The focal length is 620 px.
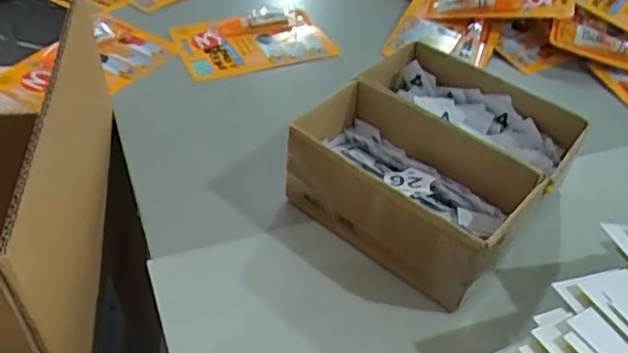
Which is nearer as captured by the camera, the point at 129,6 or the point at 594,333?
the point at 594,333

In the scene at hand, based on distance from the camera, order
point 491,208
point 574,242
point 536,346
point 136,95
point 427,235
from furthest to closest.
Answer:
1. point 136,95
2. point 574,242
3. point 491,208
4. point 427,235
5. point 536,346

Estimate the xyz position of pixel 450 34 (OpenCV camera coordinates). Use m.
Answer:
(0.142, -0.148, 0.653)

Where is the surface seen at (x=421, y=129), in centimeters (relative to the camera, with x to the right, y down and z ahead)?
(8.1, -3.6, 47.0)

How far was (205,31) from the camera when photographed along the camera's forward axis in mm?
590

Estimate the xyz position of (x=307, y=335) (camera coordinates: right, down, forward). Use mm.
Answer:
(-4, 101, 397)

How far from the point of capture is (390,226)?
423 mm

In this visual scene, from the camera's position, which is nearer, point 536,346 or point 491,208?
point 536,346

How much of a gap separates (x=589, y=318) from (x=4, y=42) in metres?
1.67

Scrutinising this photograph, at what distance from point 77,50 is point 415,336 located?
13.72 inches

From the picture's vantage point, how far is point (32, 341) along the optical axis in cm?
35.2

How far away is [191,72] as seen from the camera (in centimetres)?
57.3

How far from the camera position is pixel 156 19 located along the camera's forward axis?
2.128 feet

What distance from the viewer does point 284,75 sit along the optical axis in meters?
0.61

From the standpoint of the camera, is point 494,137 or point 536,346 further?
point 494,137

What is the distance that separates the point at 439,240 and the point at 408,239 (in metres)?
0.03

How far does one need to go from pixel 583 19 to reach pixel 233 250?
0.43m

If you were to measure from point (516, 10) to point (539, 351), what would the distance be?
424mm

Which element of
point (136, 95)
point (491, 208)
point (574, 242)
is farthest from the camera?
point (136, 95)

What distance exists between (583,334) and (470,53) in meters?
0.36

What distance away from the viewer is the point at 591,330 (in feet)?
1.06

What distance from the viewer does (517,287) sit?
43.6 cm

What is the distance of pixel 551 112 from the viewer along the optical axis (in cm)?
47.5
